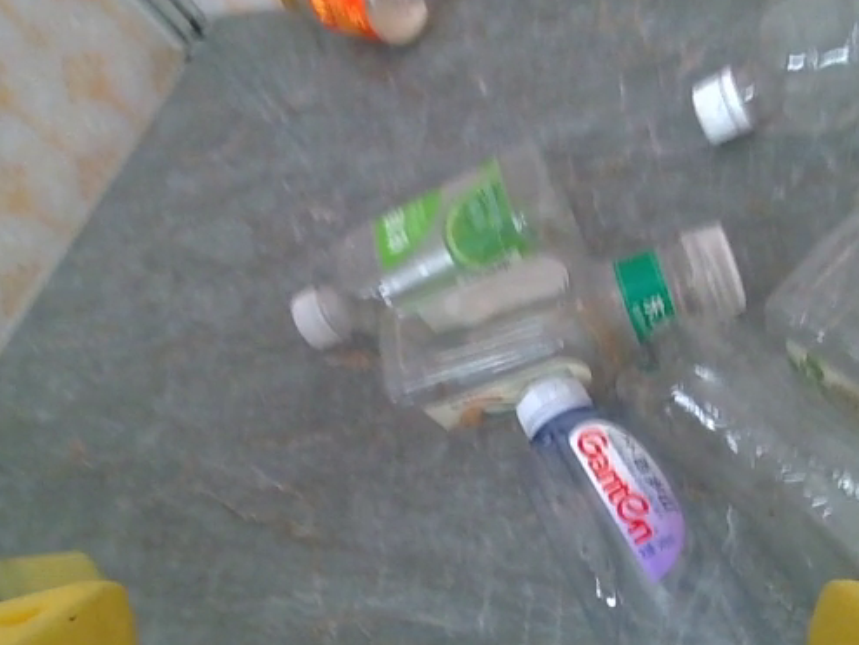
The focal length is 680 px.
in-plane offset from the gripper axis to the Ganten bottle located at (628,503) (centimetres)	right: 6 / down: 8
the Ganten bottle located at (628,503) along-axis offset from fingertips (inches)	5
